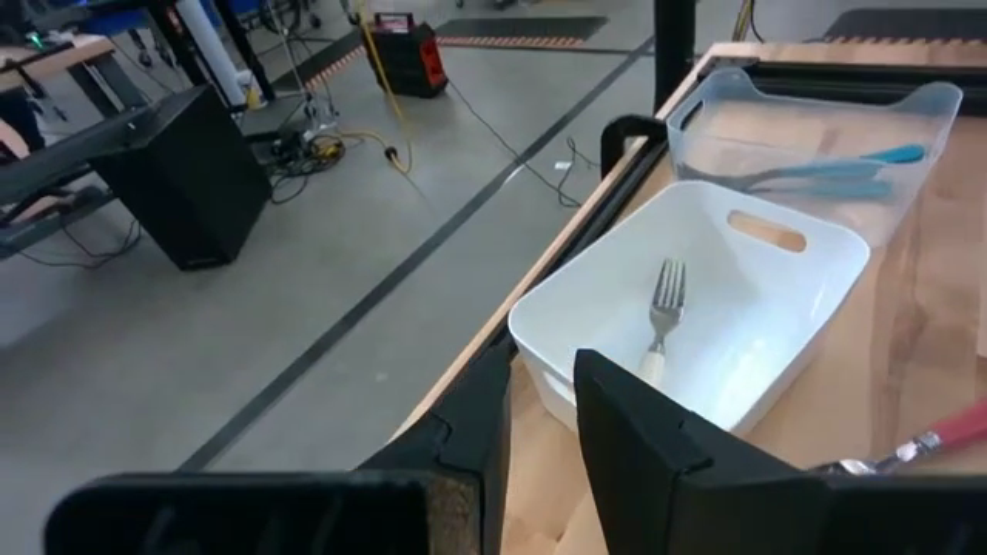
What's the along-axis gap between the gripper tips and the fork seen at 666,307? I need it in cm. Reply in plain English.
25.8 centimeters from the fingertips.
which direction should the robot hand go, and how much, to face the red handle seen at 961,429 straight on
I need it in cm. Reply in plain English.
Approximately 25.0 centimeters to the right and 11.7 centimeters down.
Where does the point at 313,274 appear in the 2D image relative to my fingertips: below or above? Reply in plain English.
The point at 313,274 appears above the fingertips in the 2D image.
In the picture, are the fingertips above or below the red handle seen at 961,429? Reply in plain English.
In the picture, the fingertips are above the red handle seen at 961,429.
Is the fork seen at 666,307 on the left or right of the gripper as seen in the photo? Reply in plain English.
Right.
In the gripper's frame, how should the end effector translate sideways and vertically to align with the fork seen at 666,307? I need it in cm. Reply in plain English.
The alignment correction needed for the fork seen at 666,307 in the gripper's own frame is 11.9 centimeters to the right and 9.4 centimeters down.
